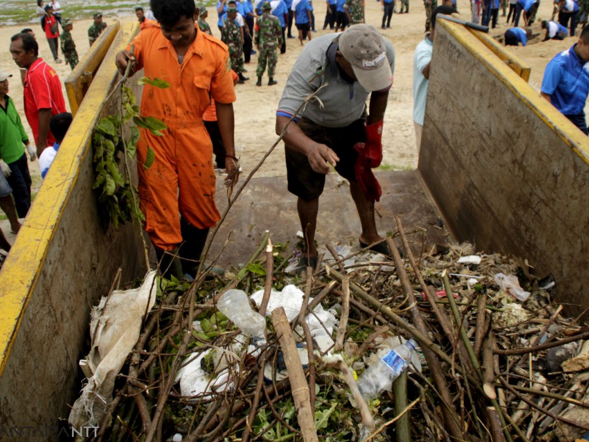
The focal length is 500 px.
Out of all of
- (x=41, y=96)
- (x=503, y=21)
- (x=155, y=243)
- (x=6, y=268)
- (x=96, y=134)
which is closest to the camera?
(x=6, y=268)

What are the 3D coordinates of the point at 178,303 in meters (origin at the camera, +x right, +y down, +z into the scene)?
(-0.70, 0.50, 3.06)

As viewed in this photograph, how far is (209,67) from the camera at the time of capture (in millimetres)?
3576

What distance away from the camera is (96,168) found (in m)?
3.19

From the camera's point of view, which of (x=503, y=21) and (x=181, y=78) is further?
(x=503, y=21)

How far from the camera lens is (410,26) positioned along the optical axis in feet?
60.2

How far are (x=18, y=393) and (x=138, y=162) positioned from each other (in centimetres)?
200

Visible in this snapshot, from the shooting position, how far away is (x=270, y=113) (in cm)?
1049

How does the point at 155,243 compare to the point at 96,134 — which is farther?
the point at 155,243

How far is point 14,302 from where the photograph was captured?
2.02 metres

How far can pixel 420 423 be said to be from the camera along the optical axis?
2.34m

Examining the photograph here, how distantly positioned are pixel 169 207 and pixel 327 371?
6.23ft

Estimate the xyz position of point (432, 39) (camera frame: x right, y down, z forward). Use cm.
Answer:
(150, -197, 543)

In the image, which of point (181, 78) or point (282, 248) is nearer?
point (181, 78)

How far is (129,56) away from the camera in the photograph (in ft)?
11.6

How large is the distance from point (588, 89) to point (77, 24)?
85.1ft

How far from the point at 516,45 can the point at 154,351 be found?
481 inches

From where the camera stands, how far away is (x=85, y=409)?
7.68 feet

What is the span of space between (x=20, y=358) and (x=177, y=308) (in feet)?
3.20

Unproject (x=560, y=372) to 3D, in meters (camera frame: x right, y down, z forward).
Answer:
(1.36, 0.77, 2.55)

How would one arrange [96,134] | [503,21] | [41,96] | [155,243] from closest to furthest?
[96,134]
[155,243]
[41,96]
[503,21]

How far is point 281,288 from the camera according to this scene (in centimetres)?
343

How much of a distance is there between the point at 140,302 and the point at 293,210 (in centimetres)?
263
